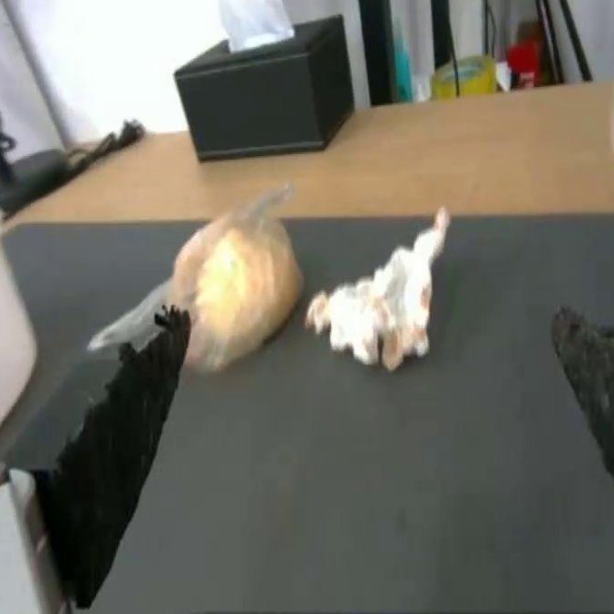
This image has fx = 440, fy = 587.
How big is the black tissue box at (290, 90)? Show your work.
Real size: about 22.9 cm
Edge pixels: (185, 112), (350, 78)
Apparent size = sqrt((350 - 185)^2 + (112 - 78)^2) = 168 px
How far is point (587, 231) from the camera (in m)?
0.33
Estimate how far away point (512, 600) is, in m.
0.18
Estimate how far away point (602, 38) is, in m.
2.65
